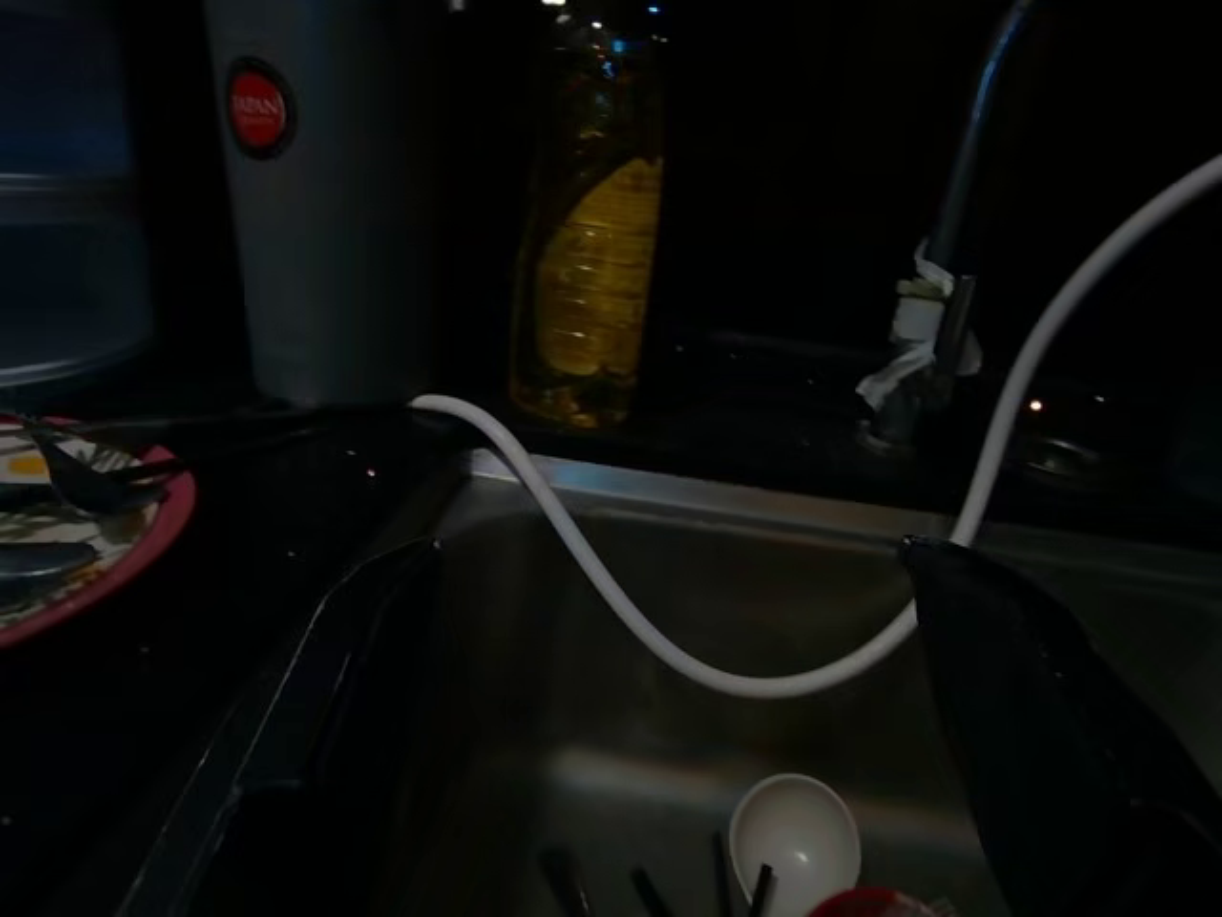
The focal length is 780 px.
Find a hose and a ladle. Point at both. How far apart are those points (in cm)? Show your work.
Hose: at (631, 610), depth: about 43.1 cm
Ladle: at (795, 837), depth: about 45.1 cm
Offset in the image plane: about 16.8 cm
Depth offset = 45.1 - 43.1 = 2.0 cm
Total distance = sqrt(offset in the image plane^2 + depth offset^2) = sqrt(16.8^2 + 2.0^2) = 16.9 cm
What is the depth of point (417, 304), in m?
0.463
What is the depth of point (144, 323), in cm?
51.1
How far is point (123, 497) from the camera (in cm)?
29.5
